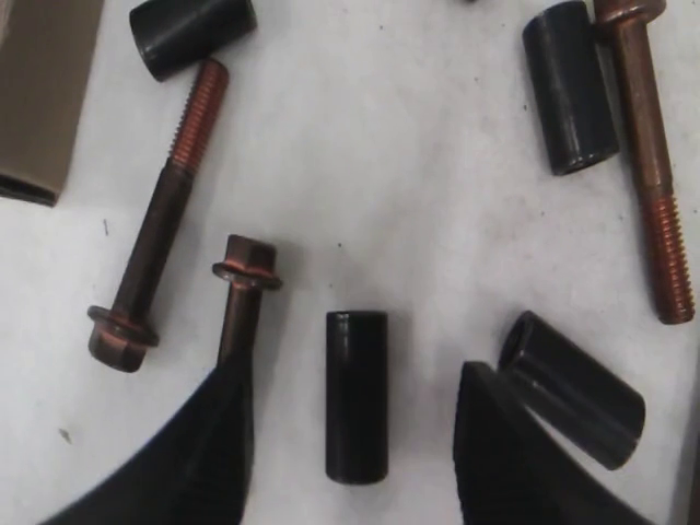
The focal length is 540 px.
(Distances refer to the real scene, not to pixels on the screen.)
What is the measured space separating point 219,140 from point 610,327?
11.5 centimetres

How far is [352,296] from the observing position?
0.145 meters

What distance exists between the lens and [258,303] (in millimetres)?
136

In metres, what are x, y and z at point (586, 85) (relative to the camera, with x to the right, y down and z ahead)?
(0.057, -0.037, 0.131)

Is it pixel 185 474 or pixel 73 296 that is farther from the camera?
pixel 73 296

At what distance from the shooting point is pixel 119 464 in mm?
146

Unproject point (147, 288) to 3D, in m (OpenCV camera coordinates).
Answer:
(-0.052, 0.012, 0.138)

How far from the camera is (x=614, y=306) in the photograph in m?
0.141

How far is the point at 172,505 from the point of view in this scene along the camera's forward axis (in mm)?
72

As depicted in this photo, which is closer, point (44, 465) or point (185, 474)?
point (185, 474)

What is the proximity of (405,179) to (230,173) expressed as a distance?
0.048m

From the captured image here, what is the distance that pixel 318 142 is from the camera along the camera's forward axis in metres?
0.147

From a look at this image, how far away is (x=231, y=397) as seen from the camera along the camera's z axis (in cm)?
9.8

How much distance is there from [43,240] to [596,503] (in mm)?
144

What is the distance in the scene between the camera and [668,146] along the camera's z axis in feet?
0.471

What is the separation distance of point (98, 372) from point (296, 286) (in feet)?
0.190

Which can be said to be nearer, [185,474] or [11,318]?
[185,474]

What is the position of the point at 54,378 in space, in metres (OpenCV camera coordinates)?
(-0.080, 0.038, 0.147)

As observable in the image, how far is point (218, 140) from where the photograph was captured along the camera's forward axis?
0.486ft

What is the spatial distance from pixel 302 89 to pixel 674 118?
0.325 ft

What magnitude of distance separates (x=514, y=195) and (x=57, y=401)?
13.5 cm
